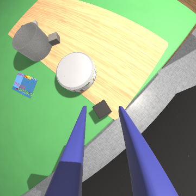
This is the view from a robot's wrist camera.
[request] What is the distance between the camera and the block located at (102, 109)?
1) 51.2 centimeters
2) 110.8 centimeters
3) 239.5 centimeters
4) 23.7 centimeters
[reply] 4
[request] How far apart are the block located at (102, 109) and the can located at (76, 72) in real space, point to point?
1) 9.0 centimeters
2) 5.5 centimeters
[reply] 1
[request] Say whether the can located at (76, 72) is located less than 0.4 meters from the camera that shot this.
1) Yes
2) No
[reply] 1
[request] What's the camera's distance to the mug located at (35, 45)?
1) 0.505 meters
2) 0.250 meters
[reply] 2
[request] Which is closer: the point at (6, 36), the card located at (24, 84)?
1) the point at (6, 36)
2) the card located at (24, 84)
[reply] 2
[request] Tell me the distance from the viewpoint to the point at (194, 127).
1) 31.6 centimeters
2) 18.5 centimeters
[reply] 1
